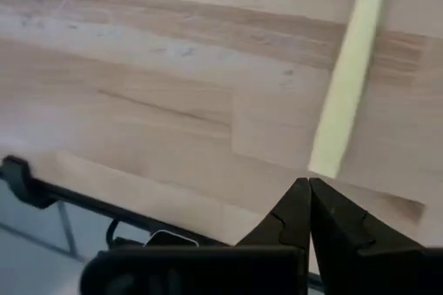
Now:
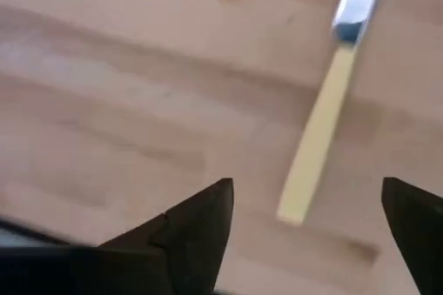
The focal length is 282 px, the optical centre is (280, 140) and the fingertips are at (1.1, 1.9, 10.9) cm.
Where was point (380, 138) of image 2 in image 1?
[423, 78]
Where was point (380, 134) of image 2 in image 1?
[423, 73]
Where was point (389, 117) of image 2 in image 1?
[432, 51]
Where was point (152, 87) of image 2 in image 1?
[174, 44]
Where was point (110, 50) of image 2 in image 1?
[131, 9]
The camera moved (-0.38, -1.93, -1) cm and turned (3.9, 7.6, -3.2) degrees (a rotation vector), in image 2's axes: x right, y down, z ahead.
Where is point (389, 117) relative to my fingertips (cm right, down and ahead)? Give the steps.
In image 1: (432, 51)
Lens distortion: small
With the camera's turn undone = (432, 51) rotated by (-3.9, -7.6, 3.2) degrees = (388, 83)
Shift in y = 83 - 117 = -34 px
Pixels from centre = 83 - 140 = -57 px
Depth = (focal length * move down - pixels from centre * move ahead) / shift = (282 * (-1.93) - (-57) * (-1)) / (-34) = (-544.26 - 57) / (-34) = -601.26 / (-34) = 17.7 cm
Right of the camera = (x - centre x) * depth / focal length = (389 - 280) * 17.7 / 282 = 6.8 cm
Down from the camera = (y - centre y) * depth / focal length = (117 - 140) * 17.7 / 282 = -1.4 cm
Offset = (right, down, depth) - fingertips = (6.8, -1.4, 17.7) - (1.1, 1.9, 10.9) = (5.7, -3.3, 6.8) cm
Would closing now pinch that exact spot? no
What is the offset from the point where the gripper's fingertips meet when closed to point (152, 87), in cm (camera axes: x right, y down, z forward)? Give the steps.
In image 1: (174, 44)
Lens distortion: small
With the camera's turn undone = (174, 44) rotated by (-3.9, -7.6, 3.2) degrees = (137, 53)
Shift in y = 53 - 87 = -34 px
Pixels from centre = 53 - 140 = -87 px
Depth = (focal length * move down - pixels from centre * move ahead) / shift = (282 * (-1.93) - (-87) * (-1)) / (-34) = (-544.26 - 87) / (-34) = -631.26 / (-34) = 18.6 cm
Right of the camera = (x - centre x) * depth / focal length = (152 - 280) * 18.6 / 282 = -8.4 cm
Down from the camera = (y - centre y) * depth / focal length = (87 - 140) * 18.6 / 282 = -3.5 cm
Offset = (right, down, depth) - fingertips = (-8.4, -3.5, 18.6) - (1.1, 1.9, 10.9) = (-9.5, -5.4, 7.7) cm
Would closing now pinch that exact spot? no
